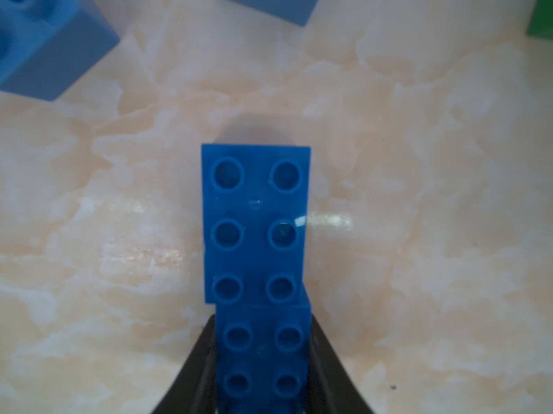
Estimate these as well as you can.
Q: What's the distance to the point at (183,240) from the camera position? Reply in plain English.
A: Looking through the camera, the point at (183,240) is about 0.089 m away.
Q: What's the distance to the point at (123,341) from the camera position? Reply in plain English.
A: Looking through the camera, the point at (123,341) is about 0.096 m away.
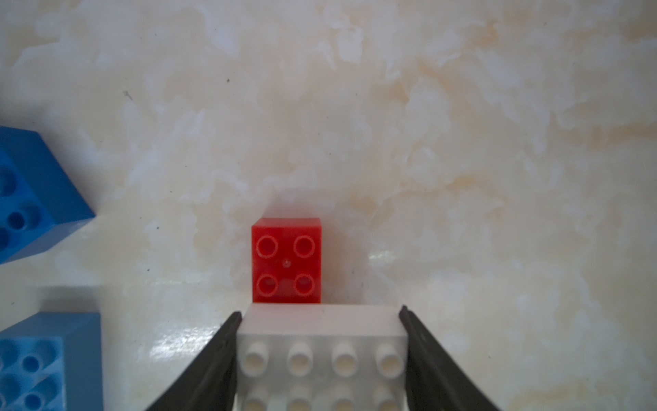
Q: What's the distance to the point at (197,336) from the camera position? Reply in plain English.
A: Looking through the camera, the point at (197,336) is about 0.125 m away.
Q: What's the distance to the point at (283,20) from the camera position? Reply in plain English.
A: Looking through the camera, the point at (283,20) is about 0.117 m away.
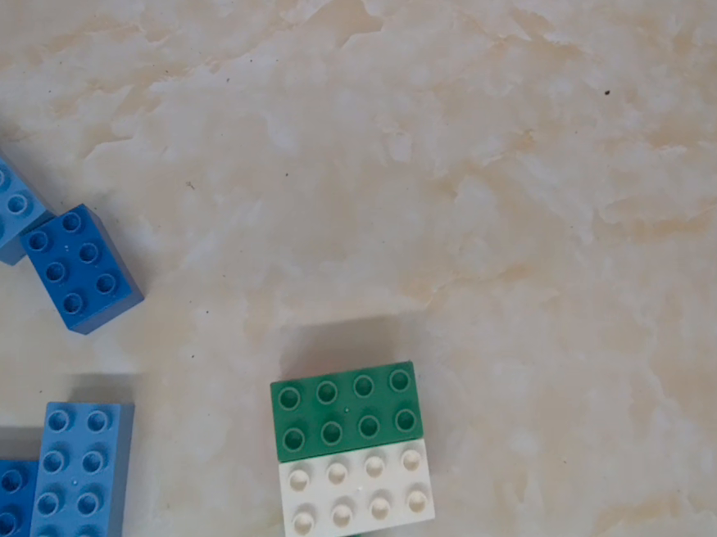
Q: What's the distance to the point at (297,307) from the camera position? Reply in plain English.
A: Looking through the camera, the point at (297,307) is about 0.291 m away.
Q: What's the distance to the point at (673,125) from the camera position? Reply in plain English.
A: Looking through the camera, the point at (673,125) is about 0.332 m away.
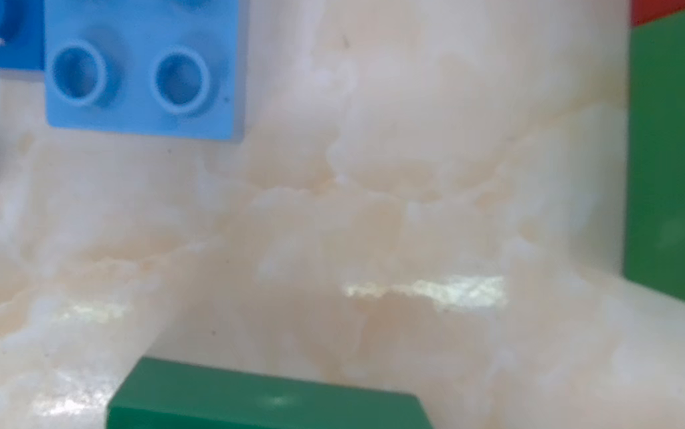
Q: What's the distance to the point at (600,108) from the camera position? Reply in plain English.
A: Looking through the camera, the point at (600,108) is about 0.101 m away.
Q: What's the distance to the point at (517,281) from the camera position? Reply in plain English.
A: Looking through the camera, the point at (517,281) is about 0.103 m away.
